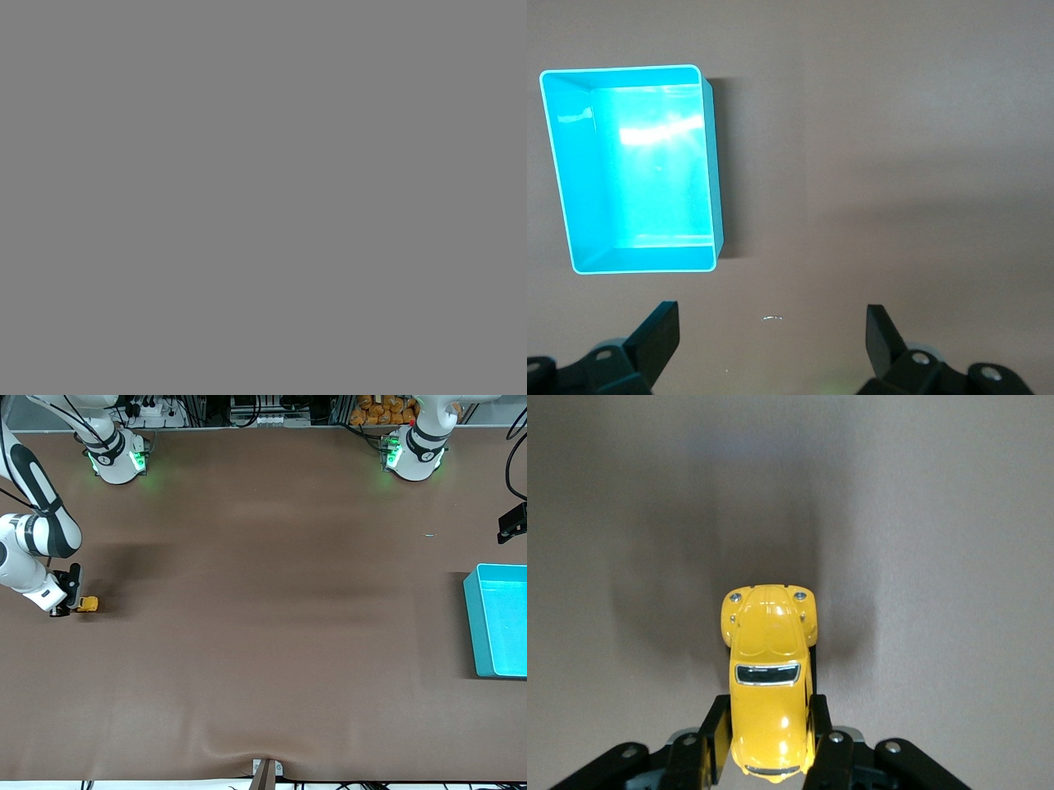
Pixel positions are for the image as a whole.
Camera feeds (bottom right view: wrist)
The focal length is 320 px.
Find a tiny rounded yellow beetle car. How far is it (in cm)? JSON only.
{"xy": [768, 675], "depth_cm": 14.0}
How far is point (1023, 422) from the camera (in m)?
0.148
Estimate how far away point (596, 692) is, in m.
0.179
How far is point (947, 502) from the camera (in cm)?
15.5
